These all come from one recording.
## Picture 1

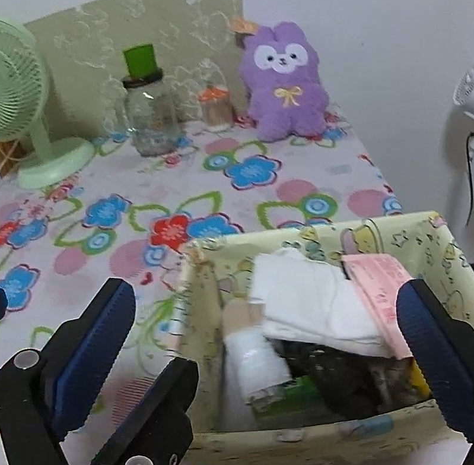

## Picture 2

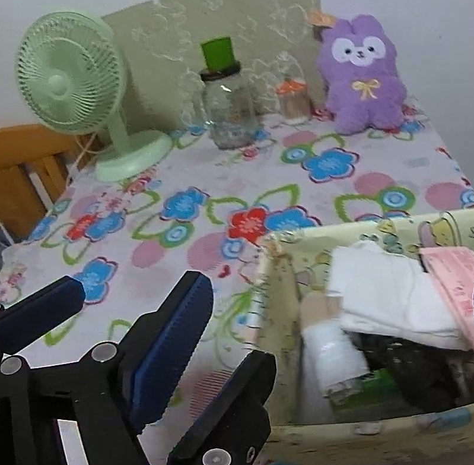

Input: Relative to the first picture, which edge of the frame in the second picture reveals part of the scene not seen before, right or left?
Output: left
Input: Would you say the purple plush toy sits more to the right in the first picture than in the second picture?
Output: no
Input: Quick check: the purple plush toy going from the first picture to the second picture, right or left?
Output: right
